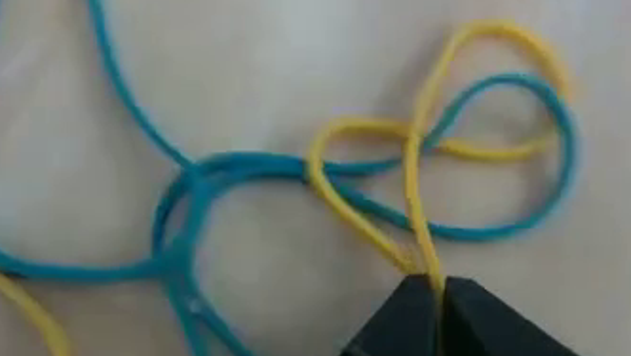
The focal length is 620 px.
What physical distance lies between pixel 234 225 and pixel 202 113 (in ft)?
0.08

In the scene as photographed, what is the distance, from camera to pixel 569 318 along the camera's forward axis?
0.11 m

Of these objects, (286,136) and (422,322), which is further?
(286,136)

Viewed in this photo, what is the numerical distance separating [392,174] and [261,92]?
0.100ft

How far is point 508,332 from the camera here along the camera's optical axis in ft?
0.26

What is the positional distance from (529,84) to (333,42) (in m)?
0.04

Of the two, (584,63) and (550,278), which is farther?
(584,63)

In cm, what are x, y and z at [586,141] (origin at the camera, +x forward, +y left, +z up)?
(12.8, -5.8, 0.8)

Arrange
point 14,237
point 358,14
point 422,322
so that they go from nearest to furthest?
point 422,322
point 14,237
point 358,14

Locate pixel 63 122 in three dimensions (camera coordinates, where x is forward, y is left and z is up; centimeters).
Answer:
(11.9, 4.5, 1.0)

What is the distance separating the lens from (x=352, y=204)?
11.7 cm

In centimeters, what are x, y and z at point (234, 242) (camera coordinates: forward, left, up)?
(11.2, 1.4, -1.2)

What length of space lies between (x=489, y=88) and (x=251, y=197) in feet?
0.18

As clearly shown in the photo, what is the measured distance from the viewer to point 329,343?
0.11m

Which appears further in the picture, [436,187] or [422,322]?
[436,187]

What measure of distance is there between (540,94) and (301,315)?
6.9 cm

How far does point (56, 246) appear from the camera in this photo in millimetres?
109

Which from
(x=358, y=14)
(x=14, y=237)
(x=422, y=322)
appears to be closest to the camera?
(x=422, y=322)

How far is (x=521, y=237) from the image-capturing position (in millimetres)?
117

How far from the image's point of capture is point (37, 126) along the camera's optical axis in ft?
0.39

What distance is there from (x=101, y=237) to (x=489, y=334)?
0.07 metres

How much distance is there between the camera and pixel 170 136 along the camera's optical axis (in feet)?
0.39

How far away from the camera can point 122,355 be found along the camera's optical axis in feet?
0.34
